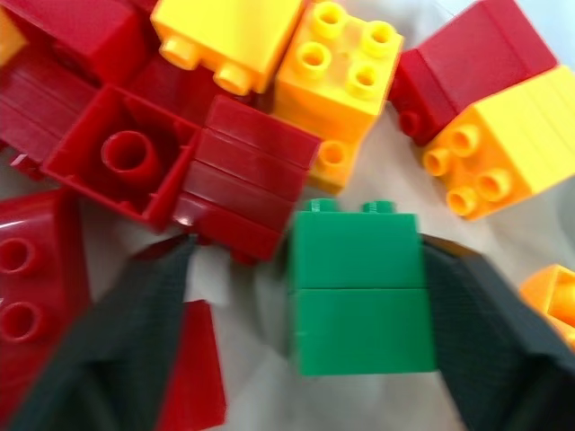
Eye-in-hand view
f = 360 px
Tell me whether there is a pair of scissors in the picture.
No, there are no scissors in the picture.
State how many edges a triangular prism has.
A triangular prism has nine edges.
Distance of the red brick seen at [252, 192] from the lens (mm)?
94mm
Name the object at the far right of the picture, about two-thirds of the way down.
It is an orange-yellow toy building brick, partly cut off by the edge of the picture.
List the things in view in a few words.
Red, yellow and green toy bricks, dark gripper fingers
